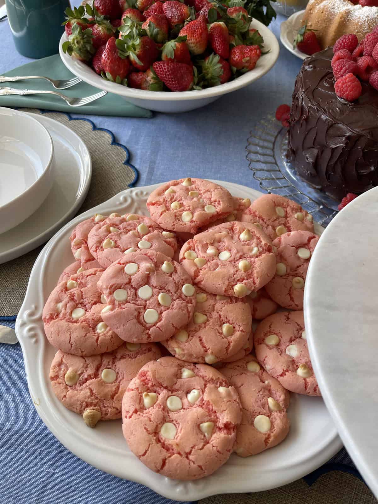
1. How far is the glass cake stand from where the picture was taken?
63.7cm
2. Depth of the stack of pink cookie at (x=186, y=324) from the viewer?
46.4cm
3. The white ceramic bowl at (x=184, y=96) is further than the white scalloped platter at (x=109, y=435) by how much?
20.5cm
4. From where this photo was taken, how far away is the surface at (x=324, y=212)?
59.6cm
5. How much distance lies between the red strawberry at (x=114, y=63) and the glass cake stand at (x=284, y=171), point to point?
22.5cm
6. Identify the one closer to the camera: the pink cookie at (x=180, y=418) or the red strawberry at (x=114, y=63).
the pink cookie
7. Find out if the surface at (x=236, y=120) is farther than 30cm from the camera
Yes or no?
yes
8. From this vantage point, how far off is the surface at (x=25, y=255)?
57.6cm
